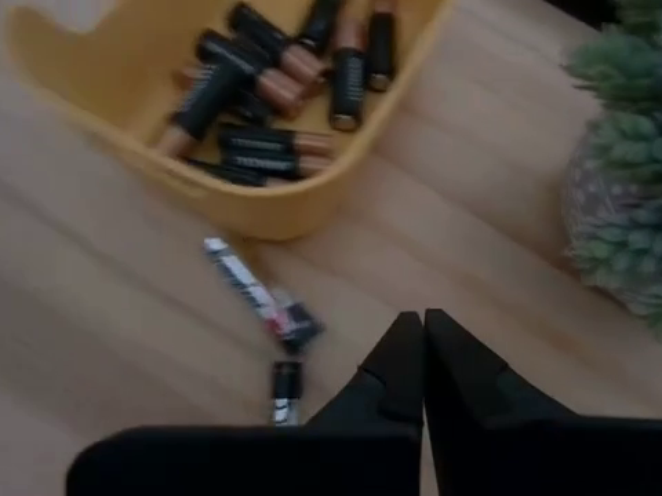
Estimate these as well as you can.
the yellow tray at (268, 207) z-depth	12cm
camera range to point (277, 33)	18cm
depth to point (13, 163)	18cm
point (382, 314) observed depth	16cm
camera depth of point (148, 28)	17cm
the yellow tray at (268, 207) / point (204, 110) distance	6cm
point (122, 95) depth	17cm
